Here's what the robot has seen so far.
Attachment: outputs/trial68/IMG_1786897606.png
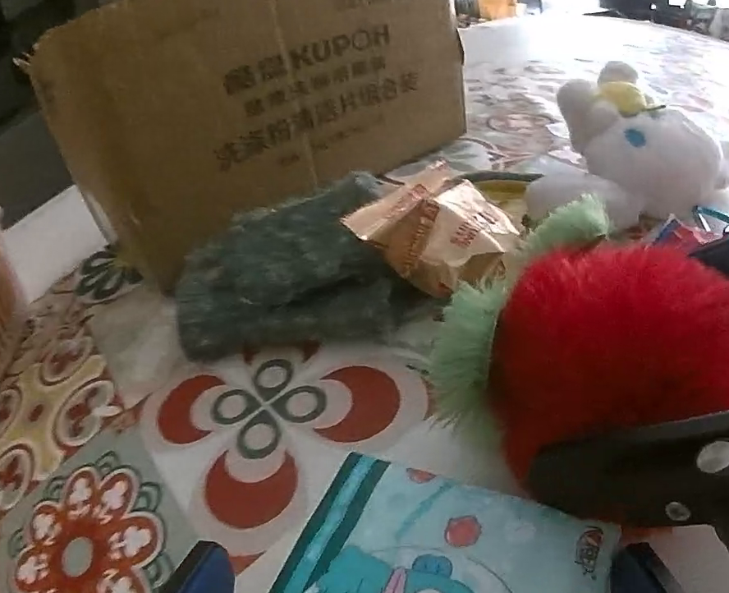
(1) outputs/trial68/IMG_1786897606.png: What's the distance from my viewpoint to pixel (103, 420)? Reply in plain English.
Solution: Approximately 19.5 cm.
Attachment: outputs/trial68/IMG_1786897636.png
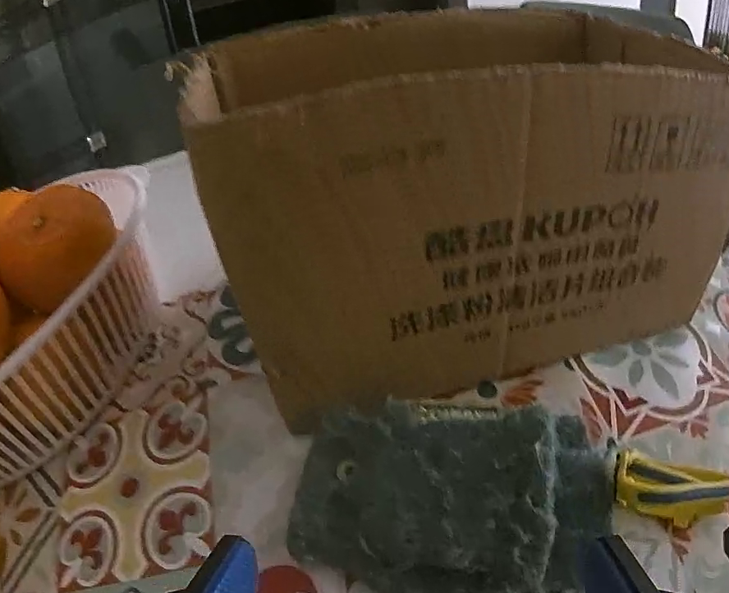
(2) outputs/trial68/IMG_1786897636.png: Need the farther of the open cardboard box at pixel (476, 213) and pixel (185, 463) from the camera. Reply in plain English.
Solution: It would be pixel (185, 463).
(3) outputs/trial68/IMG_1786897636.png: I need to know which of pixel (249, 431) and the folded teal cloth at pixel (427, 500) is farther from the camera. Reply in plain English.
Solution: Pixel (249, 431) is the more distant one.
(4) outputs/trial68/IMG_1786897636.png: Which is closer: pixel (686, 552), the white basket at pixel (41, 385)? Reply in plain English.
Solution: The nearer one is pixel (686, 552).
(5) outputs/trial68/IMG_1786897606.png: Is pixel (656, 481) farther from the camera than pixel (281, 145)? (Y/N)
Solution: N
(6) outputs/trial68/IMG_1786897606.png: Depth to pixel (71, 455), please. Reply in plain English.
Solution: It's roughly 18.3 cm from the lens.
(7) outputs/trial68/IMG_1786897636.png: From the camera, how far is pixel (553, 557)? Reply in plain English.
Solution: Looks like 15.3 cm.
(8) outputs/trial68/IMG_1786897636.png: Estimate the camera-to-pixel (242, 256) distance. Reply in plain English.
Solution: 15.9 cm, roughly.
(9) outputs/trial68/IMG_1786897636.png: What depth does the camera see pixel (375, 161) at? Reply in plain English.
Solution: The depth is 14.9 cm.
